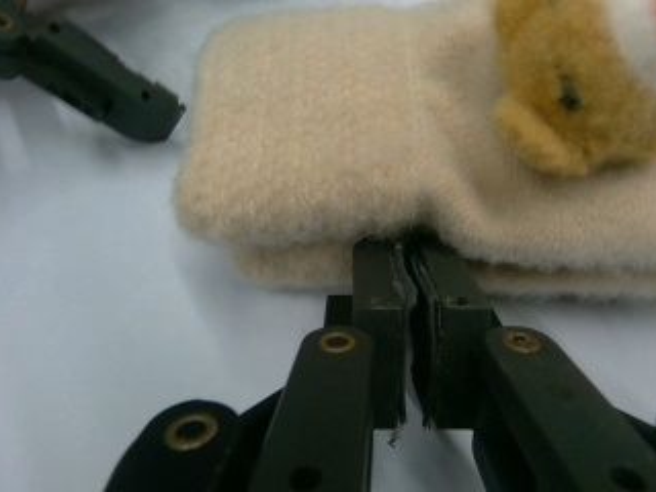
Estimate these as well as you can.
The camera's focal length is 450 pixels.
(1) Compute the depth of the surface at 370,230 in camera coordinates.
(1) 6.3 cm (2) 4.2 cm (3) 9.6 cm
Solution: 3
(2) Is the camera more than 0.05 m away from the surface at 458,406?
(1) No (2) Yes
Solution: 2
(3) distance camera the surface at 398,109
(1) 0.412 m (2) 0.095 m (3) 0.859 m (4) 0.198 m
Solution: 2
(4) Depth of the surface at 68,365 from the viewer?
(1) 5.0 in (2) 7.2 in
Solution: 1
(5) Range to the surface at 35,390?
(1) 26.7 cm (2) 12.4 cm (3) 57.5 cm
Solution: 2
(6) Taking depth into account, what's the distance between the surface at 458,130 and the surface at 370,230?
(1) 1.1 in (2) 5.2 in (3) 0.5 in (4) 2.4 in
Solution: 1
